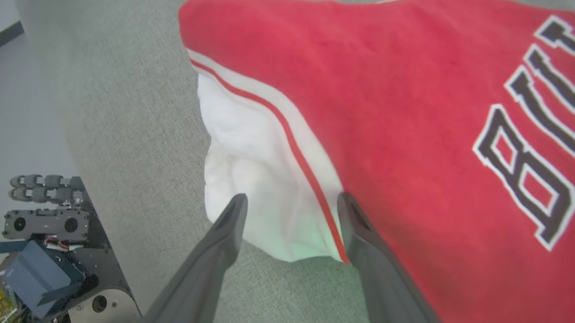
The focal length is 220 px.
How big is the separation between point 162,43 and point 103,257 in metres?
0.319

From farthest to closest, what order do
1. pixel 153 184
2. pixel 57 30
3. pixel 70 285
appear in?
1. pixel 70 285
2. pixel 57 30
3. pixel 153 184

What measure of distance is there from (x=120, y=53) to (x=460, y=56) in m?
0.246

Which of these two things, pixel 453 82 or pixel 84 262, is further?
pixel 84 262

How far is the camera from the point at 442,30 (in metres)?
0.128

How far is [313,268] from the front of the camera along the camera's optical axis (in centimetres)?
14.4

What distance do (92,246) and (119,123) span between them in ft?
0.874

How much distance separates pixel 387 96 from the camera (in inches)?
4.91

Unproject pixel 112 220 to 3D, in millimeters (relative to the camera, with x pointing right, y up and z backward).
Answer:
(-135, -46, -168)

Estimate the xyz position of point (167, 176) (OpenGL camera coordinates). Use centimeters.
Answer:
(-8.8, -1.1, -16.2)

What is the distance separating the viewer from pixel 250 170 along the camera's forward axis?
0.127m

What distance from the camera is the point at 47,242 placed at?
314 millimetres

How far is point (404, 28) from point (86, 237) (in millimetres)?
452

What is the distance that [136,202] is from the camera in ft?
0.537

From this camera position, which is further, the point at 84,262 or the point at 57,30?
the point at 84,262

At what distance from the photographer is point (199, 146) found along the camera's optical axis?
0.530 feet

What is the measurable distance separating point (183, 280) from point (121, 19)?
228 mm

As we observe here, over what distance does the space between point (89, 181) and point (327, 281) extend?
0.199m

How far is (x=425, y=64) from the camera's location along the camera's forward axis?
127mm

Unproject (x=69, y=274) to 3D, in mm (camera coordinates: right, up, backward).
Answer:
(-310, -162, -301)

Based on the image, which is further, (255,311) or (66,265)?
(66,265)

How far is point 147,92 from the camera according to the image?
0.172 metres

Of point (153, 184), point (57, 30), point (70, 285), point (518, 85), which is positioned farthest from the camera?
point (70, 285)
